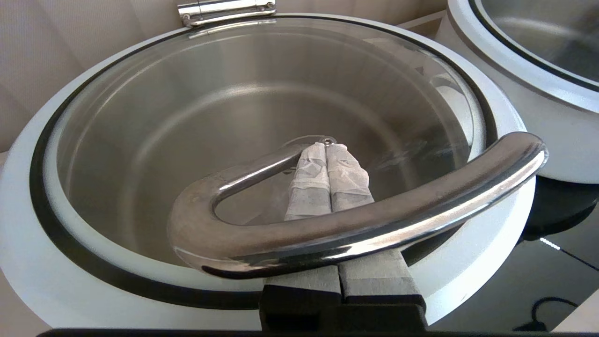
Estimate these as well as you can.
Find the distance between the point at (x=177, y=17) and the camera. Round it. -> 37 centimetres
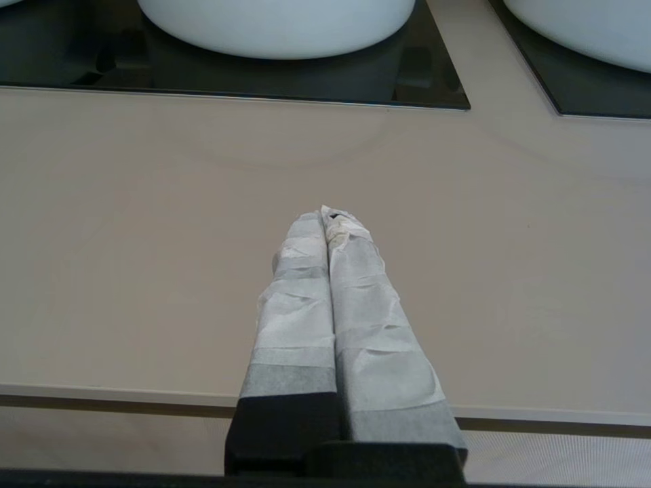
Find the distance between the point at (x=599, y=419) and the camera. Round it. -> 22 centimetres
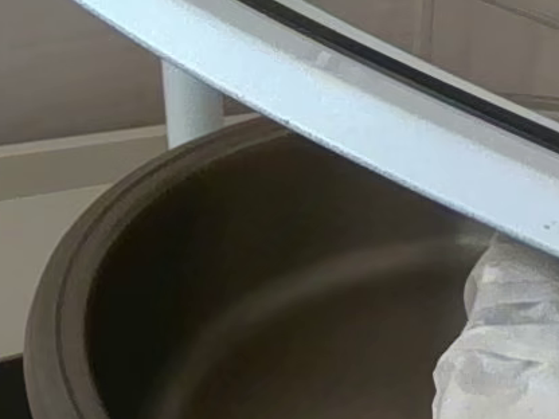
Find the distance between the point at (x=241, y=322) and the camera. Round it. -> 37 centimetres
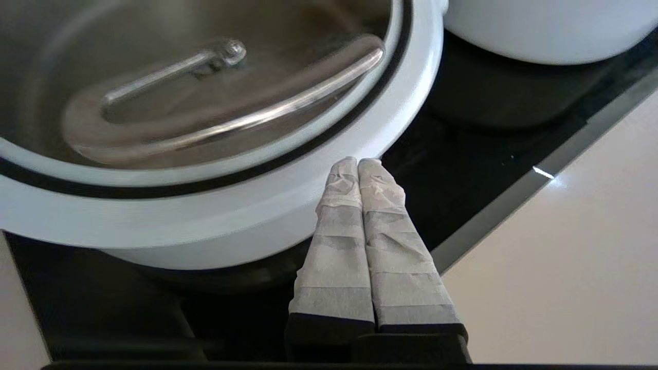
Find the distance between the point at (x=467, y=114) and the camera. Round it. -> 36 centimetres
